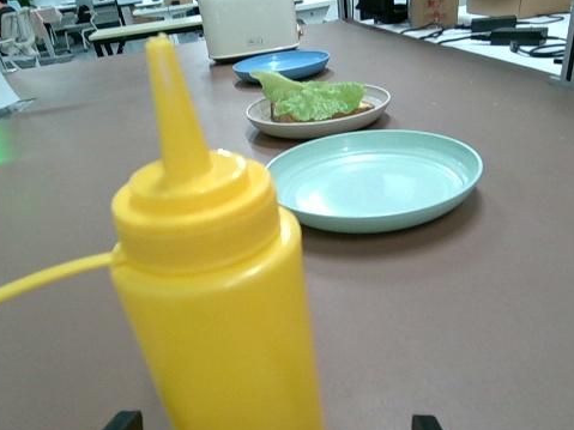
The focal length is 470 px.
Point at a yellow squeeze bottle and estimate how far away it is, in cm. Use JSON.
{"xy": [206, 268], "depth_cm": 9.5}
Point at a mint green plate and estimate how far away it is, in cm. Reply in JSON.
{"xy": [369, 181], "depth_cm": 43.9}
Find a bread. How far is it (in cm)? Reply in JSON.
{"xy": [363, 107], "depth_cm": 60.9}
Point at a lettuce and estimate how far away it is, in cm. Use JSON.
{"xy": [307, 101], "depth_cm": 58.8}
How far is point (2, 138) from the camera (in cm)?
76.6
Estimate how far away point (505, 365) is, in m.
0.24
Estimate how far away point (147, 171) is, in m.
0.10
